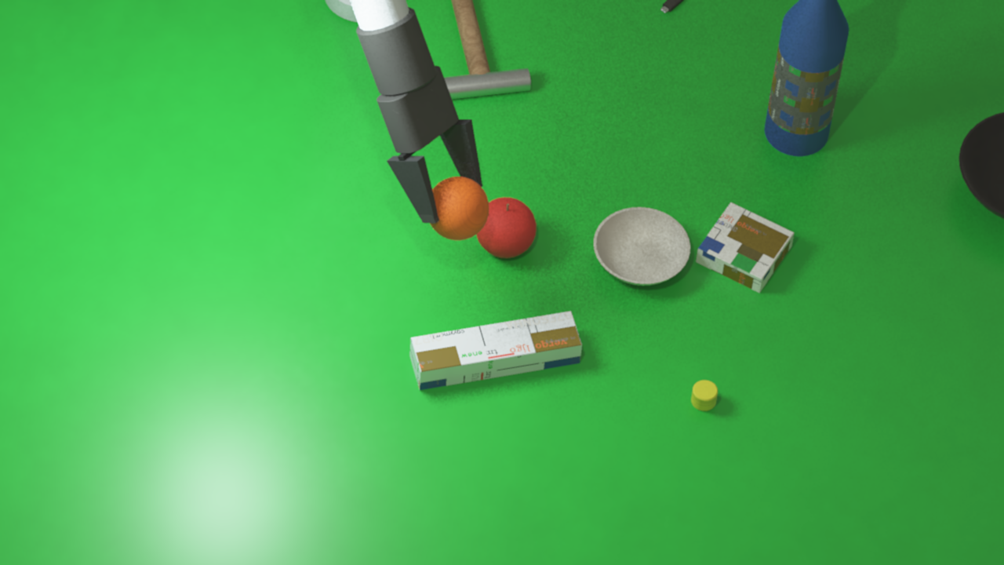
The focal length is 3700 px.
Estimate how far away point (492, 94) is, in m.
4.346
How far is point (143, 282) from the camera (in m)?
4.161
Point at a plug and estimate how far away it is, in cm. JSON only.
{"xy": [670, 5], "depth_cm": 444.6}
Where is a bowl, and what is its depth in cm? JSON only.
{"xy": [642, 246], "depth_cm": 422.5}
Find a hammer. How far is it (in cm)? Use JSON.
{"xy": [478, 62], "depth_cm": 435.1}
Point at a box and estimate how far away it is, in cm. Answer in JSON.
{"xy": [744, 247], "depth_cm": 420.2}
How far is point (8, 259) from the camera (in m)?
4.170
